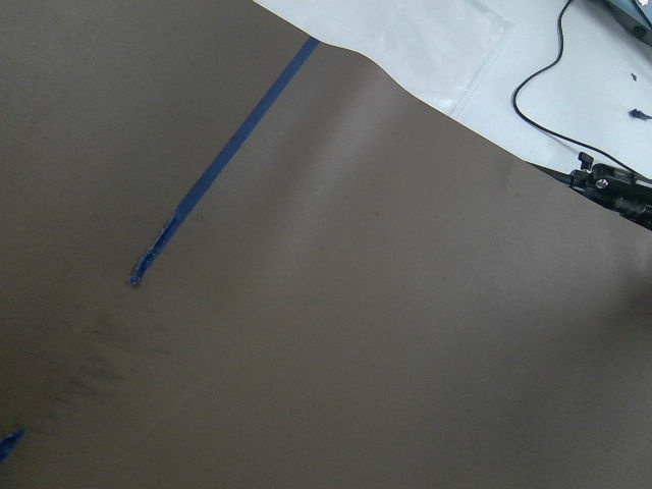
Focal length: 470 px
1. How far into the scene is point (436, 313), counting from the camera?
Approximately 13.7 in.
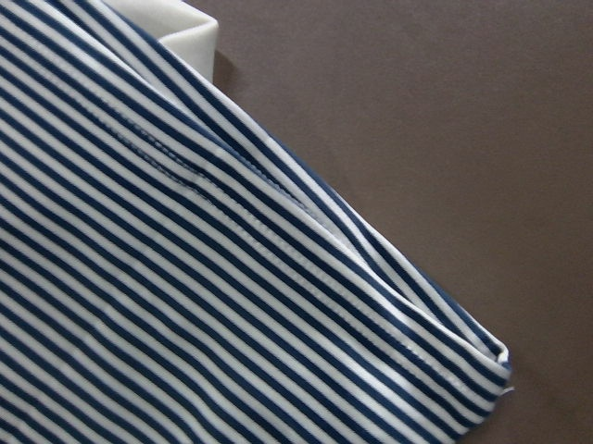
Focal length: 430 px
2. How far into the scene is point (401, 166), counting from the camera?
Approximately 6.4 in.
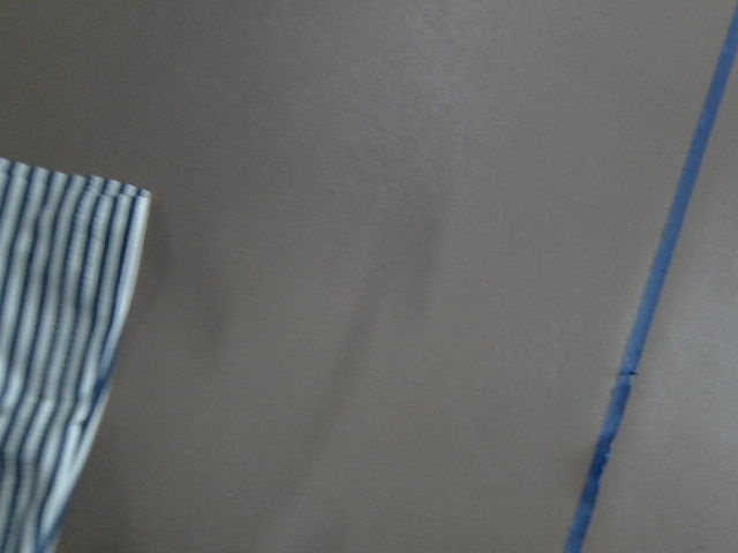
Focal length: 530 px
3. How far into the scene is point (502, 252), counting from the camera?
Approximately 10.0 in.
